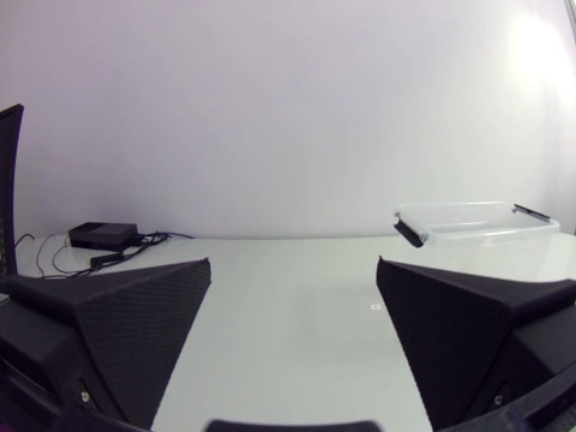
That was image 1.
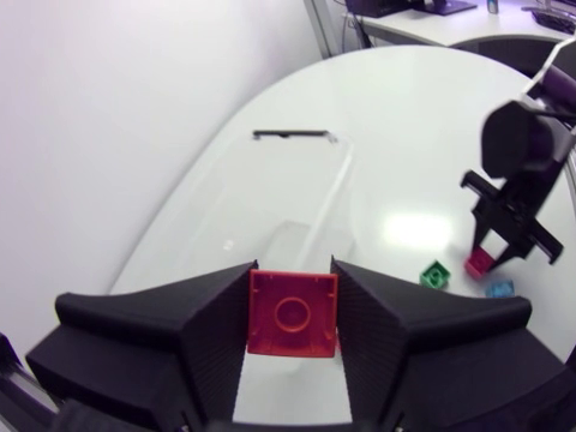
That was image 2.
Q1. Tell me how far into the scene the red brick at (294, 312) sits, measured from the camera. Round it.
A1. 10 cm

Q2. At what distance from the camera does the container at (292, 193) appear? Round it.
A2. 43 cm

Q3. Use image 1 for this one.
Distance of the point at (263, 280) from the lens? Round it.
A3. 58 cm

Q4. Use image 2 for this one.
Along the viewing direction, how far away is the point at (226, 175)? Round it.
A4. 36 cm

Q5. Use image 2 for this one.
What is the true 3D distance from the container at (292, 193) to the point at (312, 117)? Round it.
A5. 30 cm

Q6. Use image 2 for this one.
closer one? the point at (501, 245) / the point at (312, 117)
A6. the point at (501, 245)

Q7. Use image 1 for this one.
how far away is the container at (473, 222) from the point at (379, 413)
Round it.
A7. 40 cm

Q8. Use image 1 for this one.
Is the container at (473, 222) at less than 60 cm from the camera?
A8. yes

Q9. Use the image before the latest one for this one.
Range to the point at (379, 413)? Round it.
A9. 24 cm

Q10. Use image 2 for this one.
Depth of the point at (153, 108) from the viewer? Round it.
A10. 57 cm

